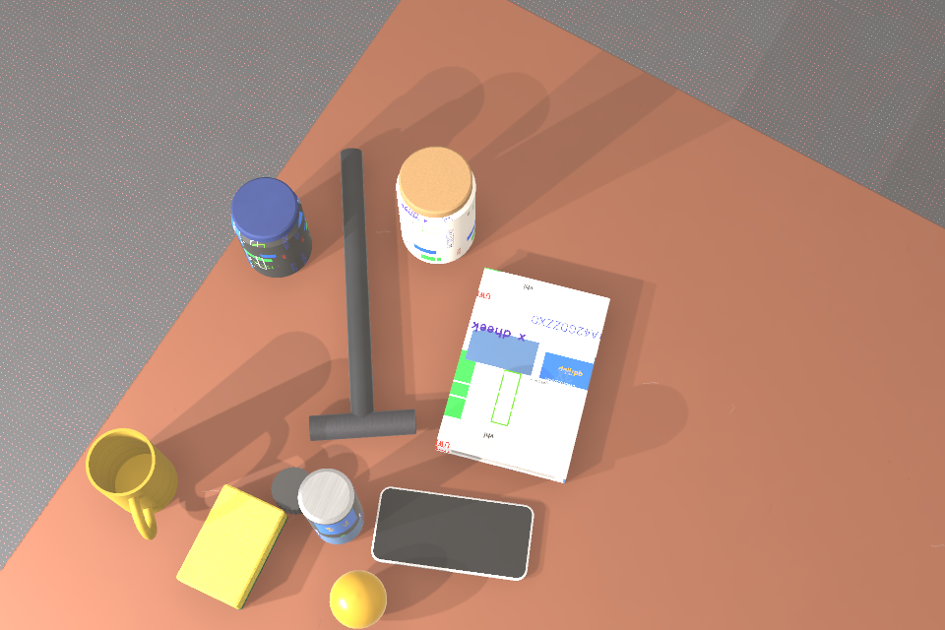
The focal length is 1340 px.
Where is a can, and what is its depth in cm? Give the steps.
Position in the image: (331, 506)
Opposite edges: (308, 518), (355, 494)
Apparent span = √((355 − 308)² + (518 − 494)²) = 53 px
Actual span ≈ 4.9 cm
Depth = focal length × actual span / apparent span = 1340 × 4.9 / 53 = 123.9 cm
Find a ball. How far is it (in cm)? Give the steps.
Position in the image: (357, 599)
Opposite edges: (338, 579), (378, 619)
Apparent span = √((378 − 338)² + (619 − 579)²) = 57 px
Actual span ≈ 5.6 cm
Depth = focal length × actual span / apparent span = 1340 × 5.6 / 57 = 131.6 cm
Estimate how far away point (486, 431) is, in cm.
139.1
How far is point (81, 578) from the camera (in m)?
1.364
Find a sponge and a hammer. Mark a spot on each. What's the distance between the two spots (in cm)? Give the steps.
Sponge: at (232, 546), depth ≈ 134.2 cm
Hammer: at (358, 326), depth ≈ 142.3 cm
Offset across the image ≈ 25.0 cm
Depth offset = 142.3 − 134.2 = 8.1 cm
Straight-line distance = √(offset across the image² + depth offset²) = √(25.0² + 8.1²) = 26.3 cm
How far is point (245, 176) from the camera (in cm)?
244.2
